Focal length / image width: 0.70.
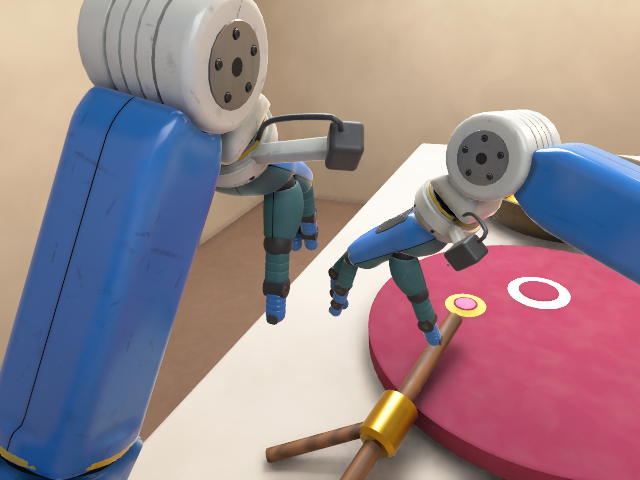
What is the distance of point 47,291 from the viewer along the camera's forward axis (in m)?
0.219

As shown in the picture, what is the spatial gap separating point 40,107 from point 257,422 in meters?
1.686

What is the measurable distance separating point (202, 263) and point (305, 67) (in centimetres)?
138.5

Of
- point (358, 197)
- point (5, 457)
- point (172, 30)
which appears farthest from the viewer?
point (358, 197)

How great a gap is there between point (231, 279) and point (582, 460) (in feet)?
6.587

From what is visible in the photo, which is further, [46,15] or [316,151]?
[46,15]

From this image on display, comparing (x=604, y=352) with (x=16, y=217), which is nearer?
(x=604, y=352)

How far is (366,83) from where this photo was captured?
2754 millimetres

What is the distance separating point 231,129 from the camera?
240 millimetres

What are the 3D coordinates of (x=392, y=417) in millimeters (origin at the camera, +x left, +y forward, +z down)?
(-96, 605, 236)

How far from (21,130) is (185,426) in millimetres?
1562

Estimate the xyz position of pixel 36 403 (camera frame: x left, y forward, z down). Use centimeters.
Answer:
(13.6, 21.9, 7.9)

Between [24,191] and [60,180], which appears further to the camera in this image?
[24,191]

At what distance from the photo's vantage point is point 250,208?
3.207 metres

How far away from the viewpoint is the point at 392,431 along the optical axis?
59.5cm

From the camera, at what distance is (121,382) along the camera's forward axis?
0.760 feet

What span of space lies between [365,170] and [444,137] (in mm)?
563

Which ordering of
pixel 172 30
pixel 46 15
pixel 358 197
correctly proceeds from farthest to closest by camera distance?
pixel 358 197, pixel 46 15, pixel 172 30

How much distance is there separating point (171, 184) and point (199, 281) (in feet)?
7.482

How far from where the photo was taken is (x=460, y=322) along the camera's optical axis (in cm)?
74.5

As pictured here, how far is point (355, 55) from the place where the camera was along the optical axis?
2.707 meters

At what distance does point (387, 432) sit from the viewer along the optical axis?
1.942 ft

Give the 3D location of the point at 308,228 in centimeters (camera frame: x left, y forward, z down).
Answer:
(1.1, 43.6, -1.1)
